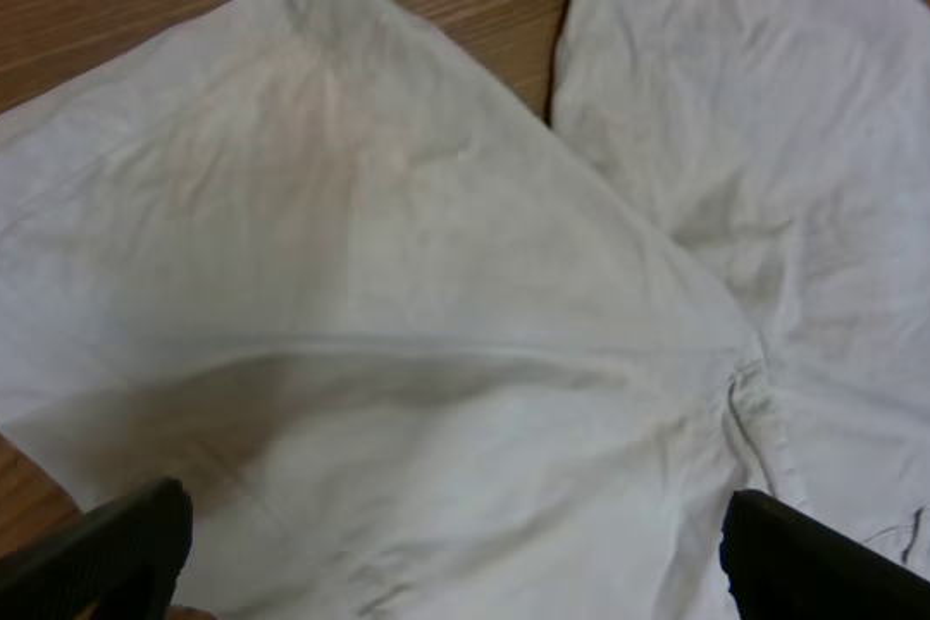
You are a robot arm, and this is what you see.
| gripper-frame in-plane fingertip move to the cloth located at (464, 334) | right 0.3 cm, down 7.0 cm |
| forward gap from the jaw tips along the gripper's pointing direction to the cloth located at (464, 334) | 19.1 cm |
